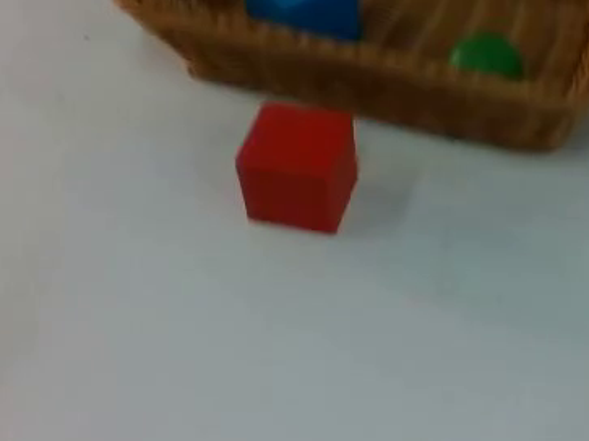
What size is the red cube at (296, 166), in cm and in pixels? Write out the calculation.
True span ≈ 6.3 cm
Opposite edges: (288, 226), (305, 107)
Span in pixels = √((305 - 288)² + (226 - 107)²) = 120 px
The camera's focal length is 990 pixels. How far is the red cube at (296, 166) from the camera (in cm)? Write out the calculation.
Distance from the camera = focal length · true span / span in pixels = 990 · 6.3 / 120 = 52.0 cm
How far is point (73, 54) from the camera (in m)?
0.623
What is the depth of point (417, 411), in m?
0.464
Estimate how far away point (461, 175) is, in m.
0.560
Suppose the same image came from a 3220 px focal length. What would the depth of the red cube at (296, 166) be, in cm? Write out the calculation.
Distance from the camera = focal length · true span / span in pixels = 3220 · 6.3 / 120 = 169.1 cm
